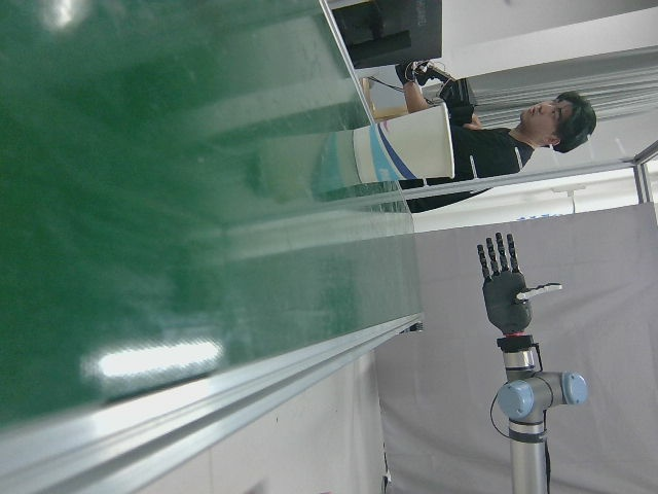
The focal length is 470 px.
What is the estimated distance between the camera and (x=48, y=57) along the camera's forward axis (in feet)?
0.294

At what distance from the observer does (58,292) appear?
85 mm

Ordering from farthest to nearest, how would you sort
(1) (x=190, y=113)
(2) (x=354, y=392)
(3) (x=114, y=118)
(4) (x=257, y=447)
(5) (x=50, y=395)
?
1. (2) (x=354, y=392)
2. (4) (x=257, y=447)
3. (1) (x=190, y=113)
4. (3) (x=114, y=118)
5. (5) (x=50, y=395)

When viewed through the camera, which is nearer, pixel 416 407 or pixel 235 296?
pixel 235 296

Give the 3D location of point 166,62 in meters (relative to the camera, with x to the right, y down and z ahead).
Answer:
(-0.045, -0.050, 0.129)

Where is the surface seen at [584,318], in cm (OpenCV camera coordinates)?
(80.3, 22.8, 149.9)

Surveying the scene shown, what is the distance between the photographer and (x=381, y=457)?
1.573 meters

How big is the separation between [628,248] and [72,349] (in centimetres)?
170.8

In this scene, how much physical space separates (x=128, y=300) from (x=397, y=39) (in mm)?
1106

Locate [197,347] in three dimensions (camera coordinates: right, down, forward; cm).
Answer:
(-3.6, 2.7, 12.8)

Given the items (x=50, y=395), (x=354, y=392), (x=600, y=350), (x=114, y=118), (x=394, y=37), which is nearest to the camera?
(x=50, y=395)

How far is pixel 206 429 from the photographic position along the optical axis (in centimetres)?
12.9

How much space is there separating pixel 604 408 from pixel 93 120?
5.622 feet

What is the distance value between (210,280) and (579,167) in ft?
5.433

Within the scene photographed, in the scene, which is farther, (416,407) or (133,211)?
(416,407)

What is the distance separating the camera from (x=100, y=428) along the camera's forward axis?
0.303 feet

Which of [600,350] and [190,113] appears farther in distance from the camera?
[600,350]

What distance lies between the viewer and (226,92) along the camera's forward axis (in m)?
0.167

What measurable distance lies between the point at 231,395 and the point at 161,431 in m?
0.037

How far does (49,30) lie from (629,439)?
177.4 centimetres

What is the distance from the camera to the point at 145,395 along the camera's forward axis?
0.347 ft

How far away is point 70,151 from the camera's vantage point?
0.092 metres

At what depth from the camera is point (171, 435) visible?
115 mm
